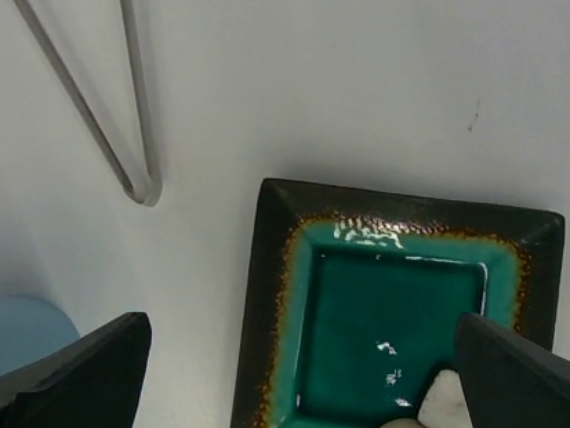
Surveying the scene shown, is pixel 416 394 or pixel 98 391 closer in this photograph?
pixel 98 391

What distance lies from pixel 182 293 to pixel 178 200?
0.225ft

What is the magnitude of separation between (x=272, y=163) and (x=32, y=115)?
0.624 feet

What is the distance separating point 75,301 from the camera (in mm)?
408

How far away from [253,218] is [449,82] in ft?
0.566

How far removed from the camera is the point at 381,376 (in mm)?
367

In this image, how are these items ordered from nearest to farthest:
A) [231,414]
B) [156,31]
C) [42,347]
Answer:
[42,347] → [231,414] → [156,31]

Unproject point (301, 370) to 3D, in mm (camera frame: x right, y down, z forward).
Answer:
(12, 110, 373)

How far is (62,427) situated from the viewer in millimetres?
98

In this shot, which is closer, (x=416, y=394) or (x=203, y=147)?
(x=416, y=394)

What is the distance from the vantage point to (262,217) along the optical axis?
1.220 feet

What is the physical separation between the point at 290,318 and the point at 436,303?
102 mm

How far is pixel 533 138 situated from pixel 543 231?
72 mm

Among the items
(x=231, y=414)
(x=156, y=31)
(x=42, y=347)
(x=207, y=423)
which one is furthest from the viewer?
(x=156, y=31)

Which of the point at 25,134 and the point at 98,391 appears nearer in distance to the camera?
the point at 98,391

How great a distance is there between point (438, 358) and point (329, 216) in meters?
0.124

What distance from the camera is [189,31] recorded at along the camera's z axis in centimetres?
41.9

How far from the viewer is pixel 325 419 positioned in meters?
0.368

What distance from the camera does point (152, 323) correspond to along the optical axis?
400mm

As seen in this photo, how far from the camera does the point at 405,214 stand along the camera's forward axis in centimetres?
36.4

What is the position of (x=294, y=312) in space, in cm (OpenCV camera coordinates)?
(0.7, 6.9, 37.5)

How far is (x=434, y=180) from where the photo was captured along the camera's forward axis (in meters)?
0.387

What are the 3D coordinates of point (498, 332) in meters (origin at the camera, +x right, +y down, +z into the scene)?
(0.050, 0.027, 0.122)
